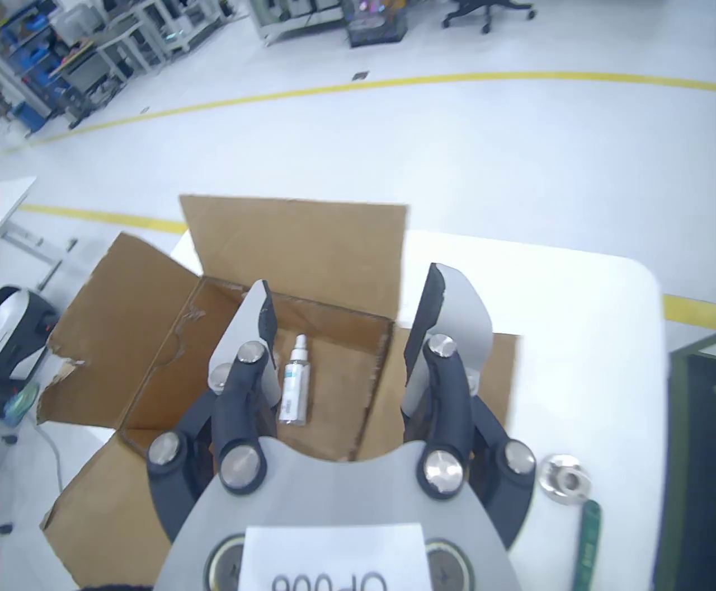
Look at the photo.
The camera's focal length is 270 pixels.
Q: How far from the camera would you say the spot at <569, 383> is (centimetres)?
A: Maybe 34.5 cm.
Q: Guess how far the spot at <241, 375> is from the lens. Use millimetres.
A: Estimated at 87 mm.
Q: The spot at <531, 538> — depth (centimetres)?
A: 28.9 cm from the camera.
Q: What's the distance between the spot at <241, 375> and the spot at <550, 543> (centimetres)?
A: roughly 43.5 cm
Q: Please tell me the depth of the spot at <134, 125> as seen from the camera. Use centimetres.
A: Approximately 284.1 cm.
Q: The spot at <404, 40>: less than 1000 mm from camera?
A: No.
